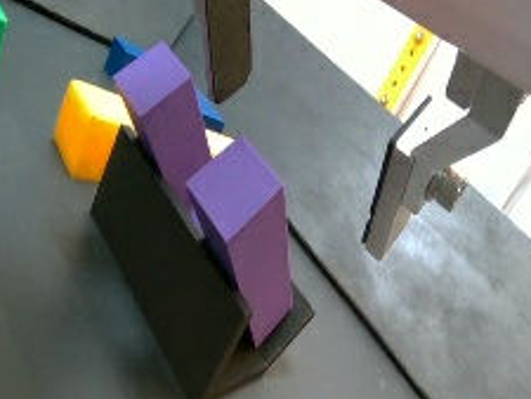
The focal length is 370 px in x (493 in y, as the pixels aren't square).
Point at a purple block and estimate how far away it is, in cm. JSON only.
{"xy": [159, 90], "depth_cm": 18.0}
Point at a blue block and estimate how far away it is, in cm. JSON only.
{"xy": [121, 53], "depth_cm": 39.6}
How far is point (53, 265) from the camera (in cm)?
18.4
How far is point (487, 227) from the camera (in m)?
0.415
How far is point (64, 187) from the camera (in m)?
0.231
